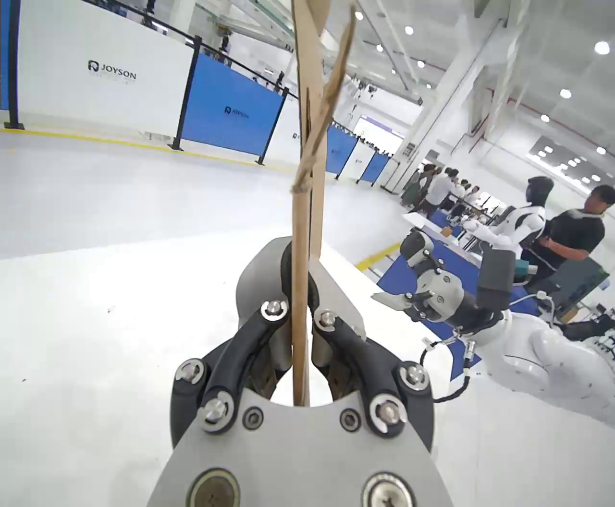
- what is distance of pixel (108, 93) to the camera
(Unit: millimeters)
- 1903 millimeters
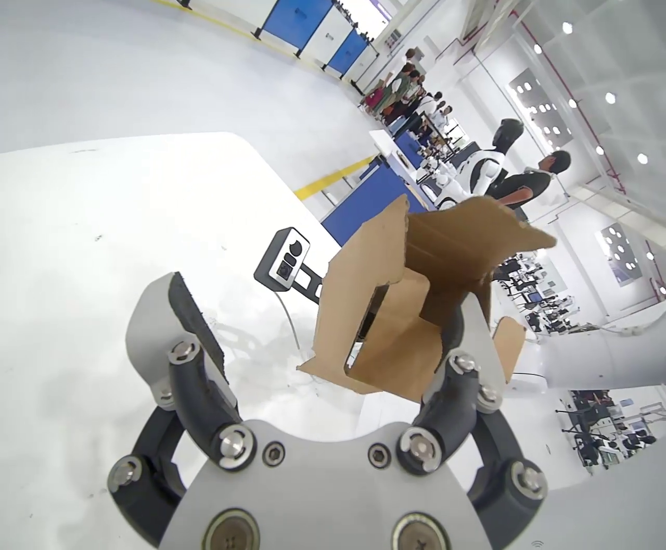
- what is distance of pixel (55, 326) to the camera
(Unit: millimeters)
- 221 millimeters
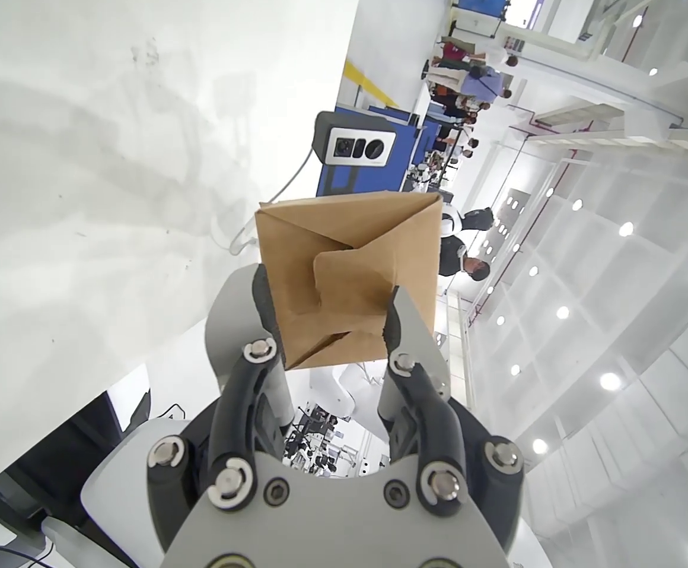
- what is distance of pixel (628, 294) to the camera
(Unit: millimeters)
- 4102 millimeters
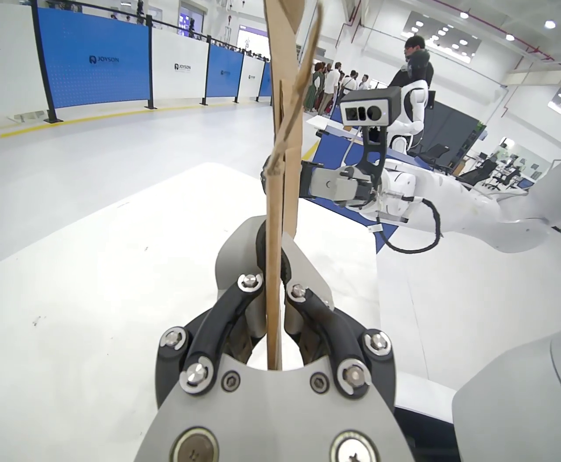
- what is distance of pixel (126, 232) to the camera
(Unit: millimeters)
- 389 millimeters
